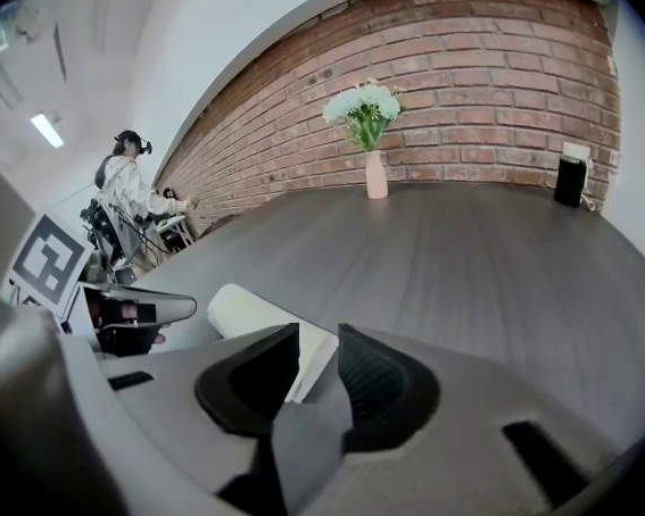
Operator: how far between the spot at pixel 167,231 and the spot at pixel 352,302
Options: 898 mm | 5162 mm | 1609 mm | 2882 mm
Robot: 2882 mm
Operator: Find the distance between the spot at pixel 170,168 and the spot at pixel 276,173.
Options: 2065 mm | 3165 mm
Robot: 2065 mm
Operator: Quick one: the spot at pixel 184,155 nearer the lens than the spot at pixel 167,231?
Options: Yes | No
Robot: Yes
